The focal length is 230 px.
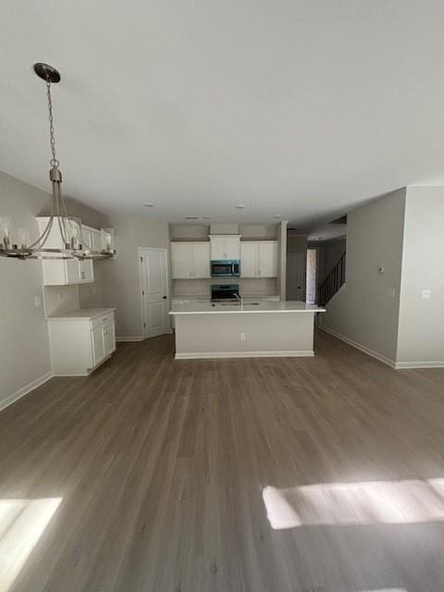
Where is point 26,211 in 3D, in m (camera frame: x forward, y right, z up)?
(3.11, -2.60, 1.13)

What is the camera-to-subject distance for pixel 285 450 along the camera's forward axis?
2014 mm

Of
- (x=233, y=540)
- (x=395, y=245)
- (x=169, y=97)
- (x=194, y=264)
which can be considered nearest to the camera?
(x=233, y=540)

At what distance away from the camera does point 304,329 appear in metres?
4.27

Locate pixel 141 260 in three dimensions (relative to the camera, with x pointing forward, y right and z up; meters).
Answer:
(5.31, -1.84, 0.81)

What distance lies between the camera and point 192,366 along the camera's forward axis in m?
3.90

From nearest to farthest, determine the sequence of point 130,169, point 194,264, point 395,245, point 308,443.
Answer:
point 308,443 → point 130,169 → point 395,245 → point 194,264

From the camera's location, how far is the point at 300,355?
429 cm

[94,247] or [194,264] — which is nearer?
[94,247]

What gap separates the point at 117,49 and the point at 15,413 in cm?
344

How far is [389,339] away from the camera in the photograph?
12.7 feet

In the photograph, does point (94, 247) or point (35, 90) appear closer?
point (35, 90)

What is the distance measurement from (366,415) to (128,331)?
470 centimetres

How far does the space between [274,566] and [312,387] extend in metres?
2.16

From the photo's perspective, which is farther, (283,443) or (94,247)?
(94,247)

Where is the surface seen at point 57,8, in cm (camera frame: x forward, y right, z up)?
(105, -74, 129)

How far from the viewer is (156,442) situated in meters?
2.14

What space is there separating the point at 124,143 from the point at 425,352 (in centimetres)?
504

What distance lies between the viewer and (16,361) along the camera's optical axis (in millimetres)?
2932

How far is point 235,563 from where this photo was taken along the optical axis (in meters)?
1.22

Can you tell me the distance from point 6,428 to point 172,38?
3476 millimetres

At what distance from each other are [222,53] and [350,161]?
1.95 m

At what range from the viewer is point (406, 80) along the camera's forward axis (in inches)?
58.0
